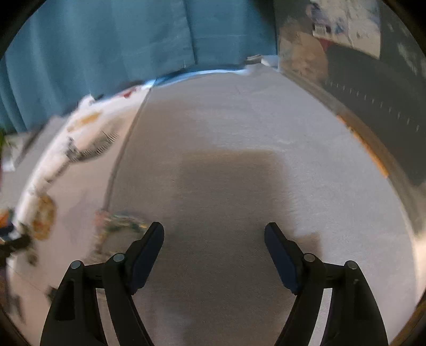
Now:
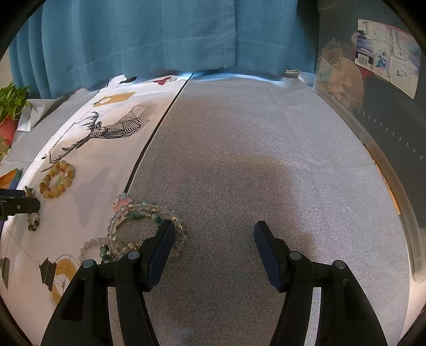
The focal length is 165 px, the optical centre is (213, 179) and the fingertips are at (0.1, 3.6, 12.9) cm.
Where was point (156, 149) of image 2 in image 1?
[129, 162]
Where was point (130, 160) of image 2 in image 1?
[106, 178]
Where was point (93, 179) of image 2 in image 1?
[77, 204]
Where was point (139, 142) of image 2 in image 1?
[112, 159]
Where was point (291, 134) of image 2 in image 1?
[258, 120]
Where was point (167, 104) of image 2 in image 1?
[133, 116]
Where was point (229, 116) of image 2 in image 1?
[196, 114]
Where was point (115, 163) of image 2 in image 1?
[94, 184]
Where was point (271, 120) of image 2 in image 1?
[238, 110]
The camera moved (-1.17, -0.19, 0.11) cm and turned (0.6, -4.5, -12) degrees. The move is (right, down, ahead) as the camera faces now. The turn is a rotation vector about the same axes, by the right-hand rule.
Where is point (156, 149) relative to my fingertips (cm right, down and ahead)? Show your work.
In image 1: (129, 162)
Lens distortion: too large to triangulate
Depth by eye ≈ 18.5 cm
Right of the camera ≈ -6.9 cm
Down from the camera ≈ -3.6 cm
Offset = (right, down, depth) - fingertips = (-6.9, -3.6, 18.5) - (0.1, 3.6, 12.9) = (-7.0, -7.2, 5.6) cm
Would closing now pinch that exact spot? no
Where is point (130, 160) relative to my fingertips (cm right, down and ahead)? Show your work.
In image 1: (106, 178)
Lens distortion: too large to triangulate
Depth by eye ≈ 17.4 cm
Right of the camera ≈ -9.8 cm
Down from the camera ≈ -2.3 cm
Offset = (right, down, depth) - fingertips = (-9.8, -2.3, 17.4) - (0.1, 3.6, 12.9) = (-9.9, -5.9, 4.5) cm
Would closing now pinch that exact spot? no
